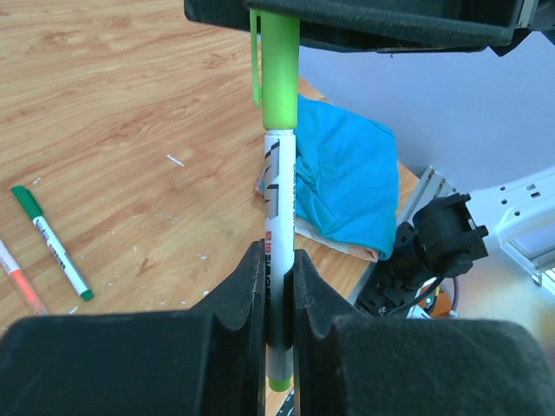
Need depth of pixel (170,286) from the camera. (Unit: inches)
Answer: 14.2 inches
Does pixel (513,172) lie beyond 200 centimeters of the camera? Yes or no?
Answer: no
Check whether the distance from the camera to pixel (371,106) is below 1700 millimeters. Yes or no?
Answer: yes
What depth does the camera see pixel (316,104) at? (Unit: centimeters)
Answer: 60.5 centimeters
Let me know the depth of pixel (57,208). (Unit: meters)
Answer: 0.354 meters
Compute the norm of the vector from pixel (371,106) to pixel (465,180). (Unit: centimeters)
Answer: 25.1 centimeters
